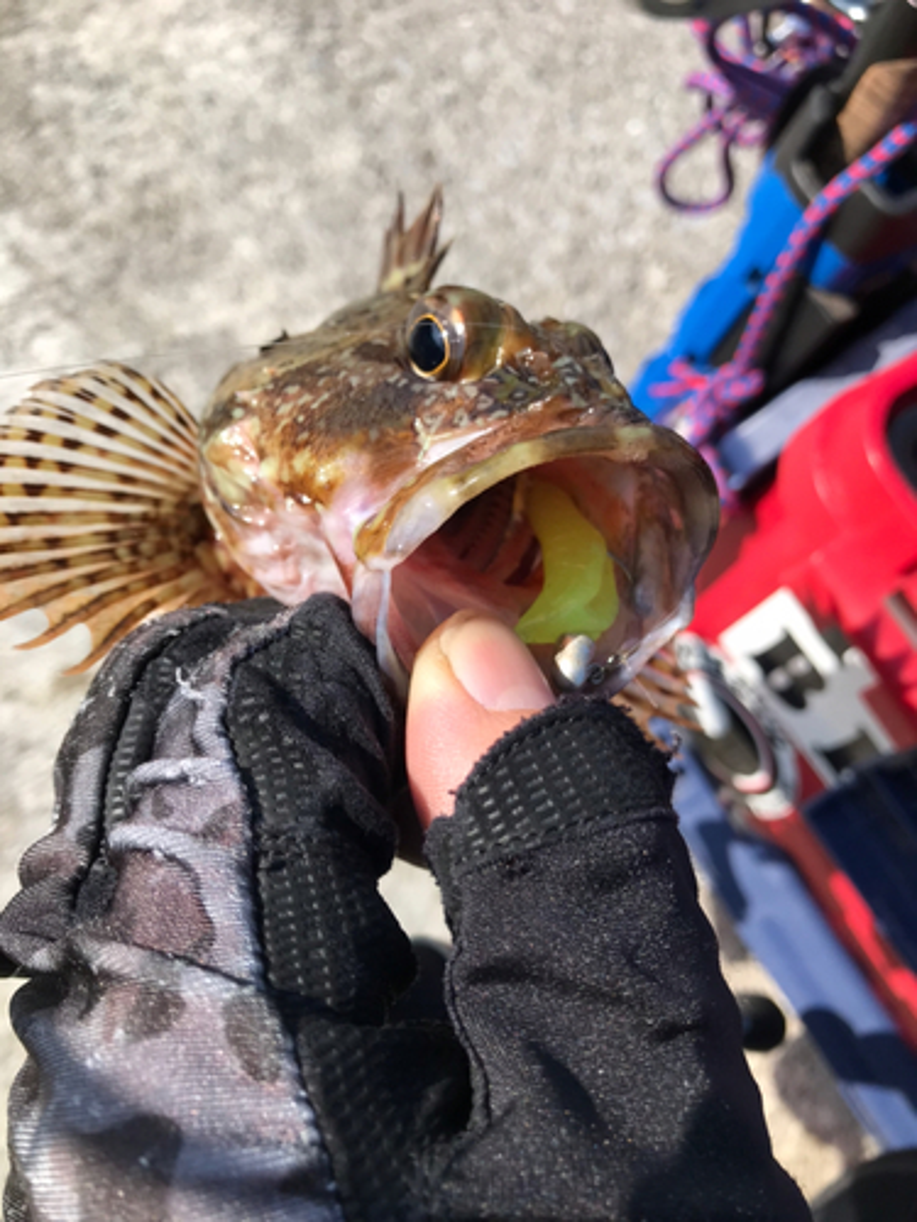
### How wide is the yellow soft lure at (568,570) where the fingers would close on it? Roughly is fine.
1 centimeter.

